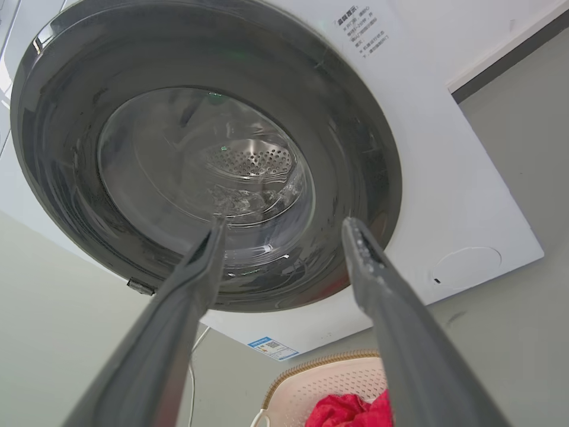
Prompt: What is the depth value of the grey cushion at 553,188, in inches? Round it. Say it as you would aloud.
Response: can't see any grey cushion

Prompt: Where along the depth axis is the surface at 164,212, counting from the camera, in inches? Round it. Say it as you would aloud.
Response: nineteen inches

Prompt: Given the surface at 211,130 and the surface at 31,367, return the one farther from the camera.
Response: the surface at 31,367

